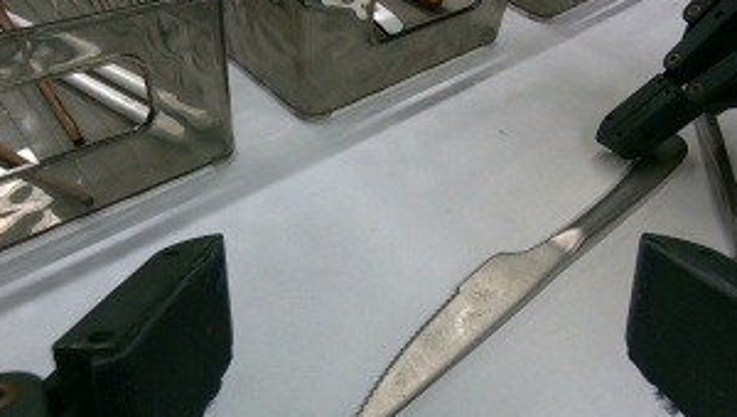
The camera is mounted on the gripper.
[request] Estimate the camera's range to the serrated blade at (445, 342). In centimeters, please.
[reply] ~18.4 centimeters
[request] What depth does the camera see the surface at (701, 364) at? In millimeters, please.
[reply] ~76 millimeters
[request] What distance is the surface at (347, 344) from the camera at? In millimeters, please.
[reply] ~180 millimeters
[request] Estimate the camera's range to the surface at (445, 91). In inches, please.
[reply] ~11.4 inches
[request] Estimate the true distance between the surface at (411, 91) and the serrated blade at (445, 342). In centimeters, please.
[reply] ~14.9 centimeters
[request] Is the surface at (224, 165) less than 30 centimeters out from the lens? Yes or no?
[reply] Yes
